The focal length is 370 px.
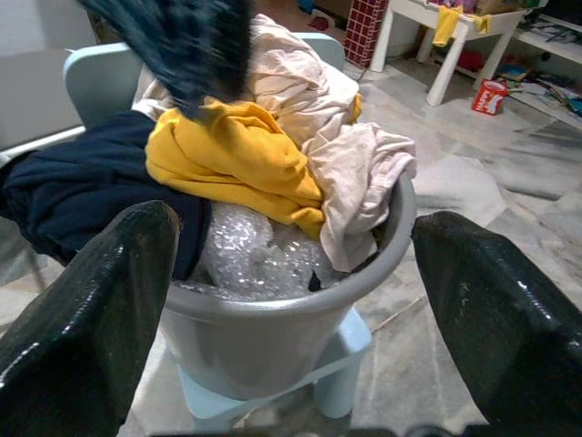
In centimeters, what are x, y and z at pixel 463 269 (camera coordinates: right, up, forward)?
(3.6, -1.2, 7.8)

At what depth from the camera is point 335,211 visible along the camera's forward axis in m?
0.357

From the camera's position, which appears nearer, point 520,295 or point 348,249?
point 520,295

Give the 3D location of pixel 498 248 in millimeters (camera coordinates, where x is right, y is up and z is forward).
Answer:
(41, -7, 72)

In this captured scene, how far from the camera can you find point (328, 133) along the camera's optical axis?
0.408 meters

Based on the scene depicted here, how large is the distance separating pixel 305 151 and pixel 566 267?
1181 millimetres

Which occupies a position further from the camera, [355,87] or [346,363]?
[346,363]

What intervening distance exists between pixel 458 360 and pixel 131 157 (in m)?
0.312

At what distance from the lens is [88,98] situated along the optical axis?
1.487 feet

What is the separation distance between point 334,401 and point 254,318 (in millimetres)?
566

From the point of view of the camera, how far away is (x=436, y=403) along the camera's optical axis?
82.0 centimetres

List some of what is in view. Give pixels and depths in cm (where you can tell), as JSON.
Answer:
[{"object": "yellow garment", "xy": [235, 159], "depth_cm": 29.4}, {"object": "cream cloth", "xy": [346, 172], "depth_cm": 37.4}, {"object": "grey bucket", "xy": [272, 337]}]

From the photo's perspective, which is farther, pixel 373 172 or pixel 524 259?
pixel 373 172

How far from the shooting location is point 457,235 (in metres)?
0.082

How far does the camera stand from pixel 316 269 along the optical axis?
350mm

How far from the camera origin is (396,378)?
85.1cm

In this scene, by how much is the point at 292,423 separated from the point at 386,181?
0.623 m

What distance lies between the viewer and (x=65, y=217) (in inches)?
10.84
